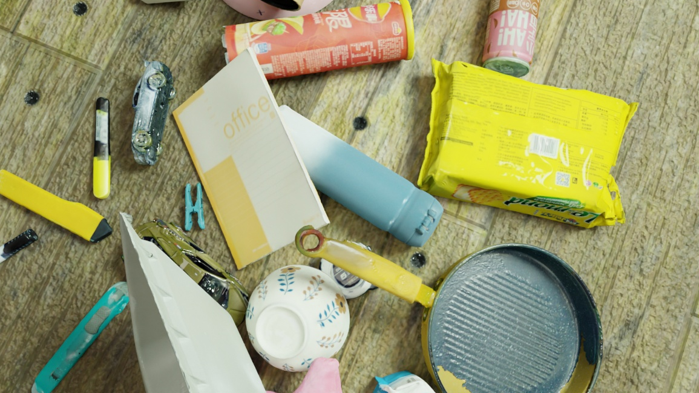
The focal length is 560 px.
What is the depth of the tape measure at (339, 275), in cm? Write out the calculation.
Edges: (348, 241), (348, 299)
True size parallel to the image plane ≈ 6.5 cm
Size in the image = 299 − 241 = 58 px
Distance from the camera = focal length × true size / size in the image = 560 × 6.5 / 58 = 62.8 cm
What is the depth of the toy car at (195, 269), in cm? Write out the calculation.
Edges: (144, 222), (245, 314)
True size parallel to the image plane ≈ 15.1 cm
Size in the image = √((245 − 144)² + (314 − 222)²) = 137 px
Distance from the camera = focal length × true size / size in the image = 560 × 15.1 / 137 = 61.7 cm
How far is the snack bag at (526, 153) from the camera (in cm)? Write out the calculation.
Edges: (420, 167), (624, 210)
True size parallel to the image plane ≈ 23.8 cm
Size in the image = √((624 − 420)² + (210 − 167)²) = 208 px
Distance from the camera = focal length × true size / size in the image = 560 × 23.8 / 208 = 64.1 cm
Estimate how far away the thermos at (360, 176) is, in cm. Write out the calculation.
Edges: (279, 110), (442, 212)
True size parallel to the image plane ≈ 21.6 cm
Size in the image = √((442 − 279)² + (212 − 110)²) = 192 px
Distance from the camera = focal length × true size / size in the image = 560 × 21.6 / 192 = 63.0 cm
